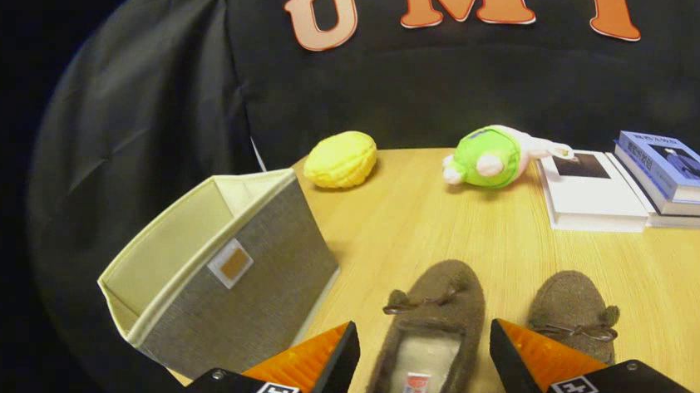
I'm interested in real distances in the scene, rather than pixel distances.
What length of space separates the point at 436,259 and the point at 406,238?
72 millimetres

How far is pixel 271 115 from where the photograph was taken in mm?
1055

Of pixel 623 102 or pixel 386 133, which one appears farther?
pixel 386 133

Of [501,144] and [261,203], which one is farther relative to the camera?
[501,144]

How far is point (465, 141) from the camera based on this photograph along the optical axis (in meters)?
0.432

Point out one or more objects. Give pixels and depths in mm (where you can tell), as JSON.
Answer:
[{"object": "yellow ribbed corn-shaped toy", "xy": [340, 159], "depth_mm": 553}, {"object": "green-and-white plush toy", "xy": [494, 157], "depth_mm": 365}, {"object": "blue-covered book", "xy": [672, 168]}, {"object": "round light-wood table", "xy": [681, 294]}, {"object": "white book", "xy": [594, 194], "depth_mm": 296}]

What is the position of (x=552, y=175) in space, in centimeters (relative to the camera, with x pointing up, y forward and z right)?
(4.8, 37.0, 33.8)

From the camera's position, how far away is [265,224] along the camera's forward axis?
10.25 inches

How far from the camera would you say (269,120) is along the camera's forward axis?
107.4cm

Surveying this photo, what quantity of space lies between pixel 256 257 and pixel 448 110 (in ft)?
2.206

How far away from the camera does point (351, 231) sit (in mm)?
462

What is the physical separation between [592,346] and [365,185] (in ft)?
1.711

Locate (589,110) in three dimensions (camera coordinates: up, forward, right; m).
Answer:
(0.282, 0.468, 0.591)

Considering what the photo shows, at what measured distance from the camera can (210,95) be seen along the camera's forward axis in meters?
0.916

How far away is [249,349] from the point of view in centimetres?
21.9

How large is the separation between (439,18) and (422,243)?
669 mm

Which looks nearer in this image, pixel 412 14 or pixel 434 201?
pixel 434 201

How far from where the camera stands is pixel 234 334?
20.6 centimetres
